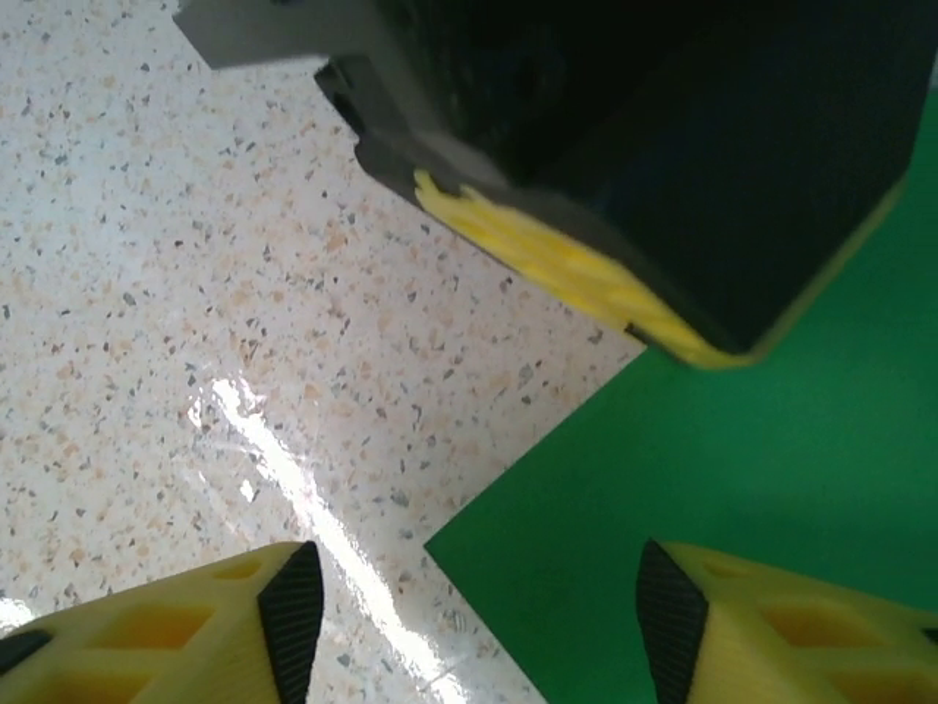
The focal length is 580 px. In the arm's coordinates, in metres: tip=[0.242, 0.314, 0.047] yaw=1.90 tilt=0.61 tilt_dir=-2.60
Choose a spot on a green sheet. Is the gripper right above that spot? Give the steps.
Green sheet: pixel (796, 461)
Where the gripper would land: (502, 533)
Gap right in the picture ≈ 0.062 m
Gap up in the picture ≈ 0.016 m
Picture right, in the arm's axes = (cos(yaw), sin(yaw)) = (cos(1.90), sin(1.90)) = (-0.323, 0.946)
Picture up, in the arm's axes = (-sin(yaw), cos(yaw)) = (-0.946, -0.323)
Move = gap right × picture right + gap up × picture up = 0.062 × (-0.323, 0.946) + 0.016 × (-0.946, -0.323) = (-0.035, 0.053) m
Goal = tip + move = (0.242, 0.314) + (-0.035, 0.053) = (0.207, 0.367) m
Length of the move = √((-0.035)² + 0.053²) = 0.064 m
Lined up (within 0.02 m)? 0.064 ≥ 0.02, so no
